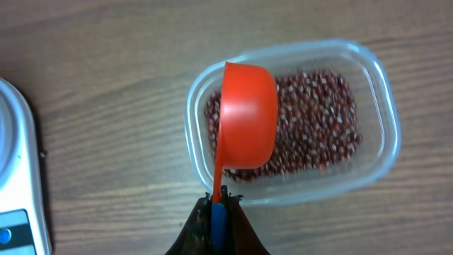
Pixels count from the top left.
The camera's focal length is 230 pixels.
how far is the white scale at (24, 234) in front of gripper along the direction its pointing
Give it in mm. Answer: That'd be 93mm.
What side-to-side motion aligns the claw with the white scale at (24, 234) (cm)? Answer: 20.5cm to the left, more or less.
